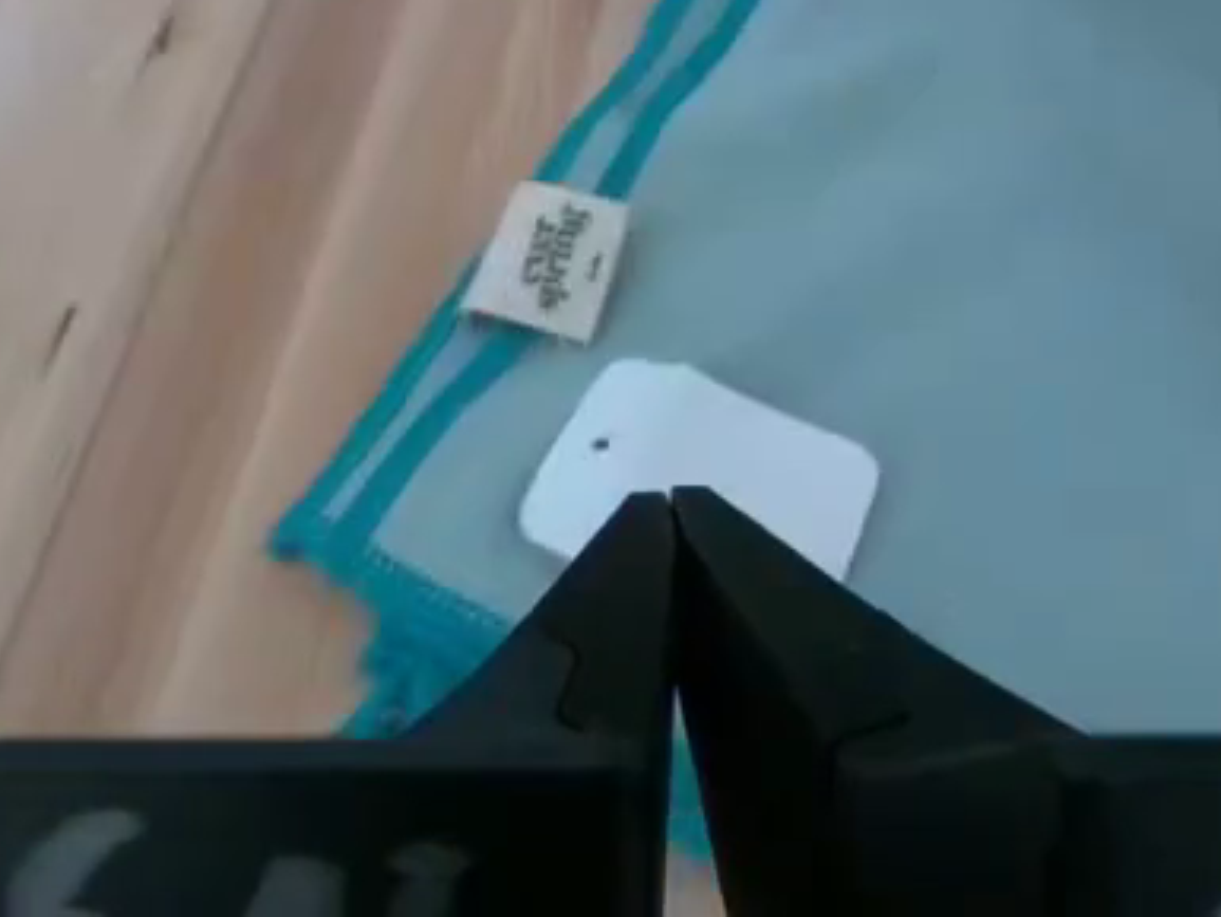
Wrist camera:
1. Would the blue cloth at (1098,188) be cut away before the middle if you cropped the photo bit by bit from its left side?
No.
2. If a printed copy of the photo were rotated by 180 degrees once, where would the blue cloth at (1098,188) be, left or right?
Left.
